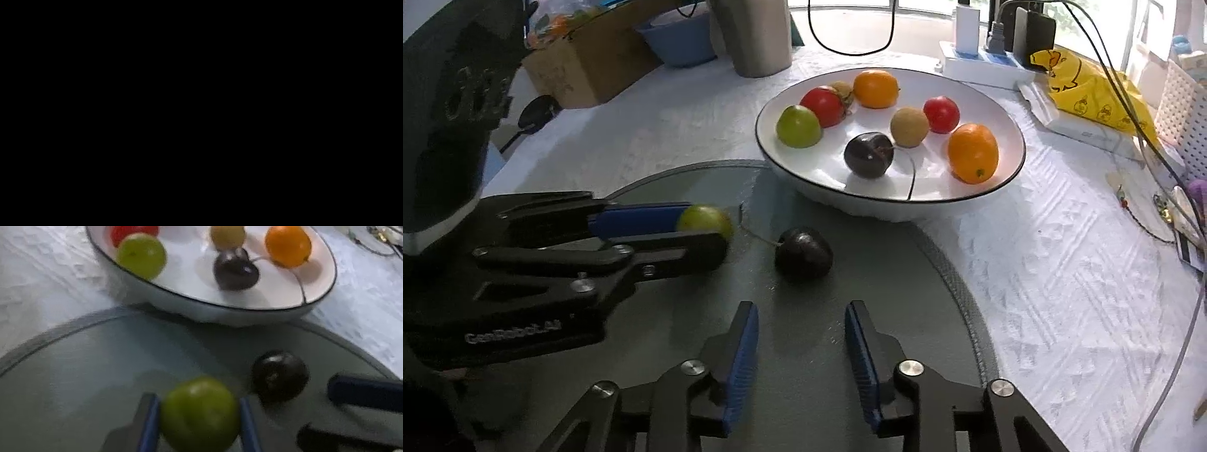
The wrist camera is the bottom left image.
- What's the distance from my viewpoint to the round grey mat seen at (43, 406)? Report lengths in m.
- Estimated at 0.128 m.
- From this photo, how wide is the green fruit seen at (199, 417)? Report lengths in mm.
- 31 mm, roughly.
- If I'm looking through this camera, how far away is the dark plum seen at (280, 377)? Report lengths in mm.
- Somewhere near 146 mm.
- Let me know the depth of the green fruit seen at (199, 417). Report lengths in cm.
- Estimated at 11.0 cm.
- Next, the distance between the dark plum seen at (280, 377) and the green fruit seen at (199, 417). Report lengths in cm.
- 5.3 cm
